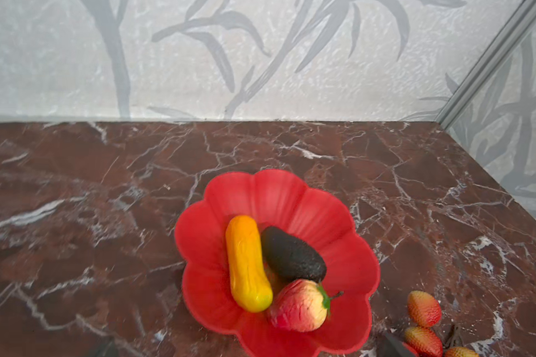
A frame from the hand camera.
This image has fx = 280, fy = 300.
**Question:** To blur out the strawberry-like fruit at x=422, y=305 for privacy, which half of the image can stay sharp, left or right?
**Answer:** left

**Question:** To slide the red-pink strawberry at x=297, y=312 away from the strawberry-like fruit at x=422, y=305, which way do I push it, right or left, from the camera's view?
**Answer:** left

